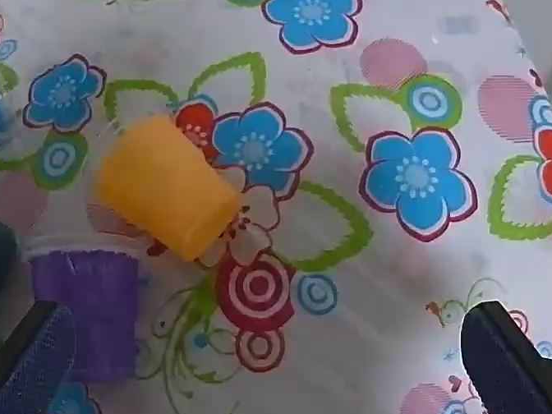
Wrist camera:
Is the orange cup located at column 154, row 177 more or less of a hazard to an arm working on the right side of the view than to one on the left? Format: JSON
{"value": "less"}

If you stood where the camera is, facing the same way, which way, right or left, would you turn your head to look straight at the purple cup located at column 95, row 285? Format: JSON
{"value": "left"}

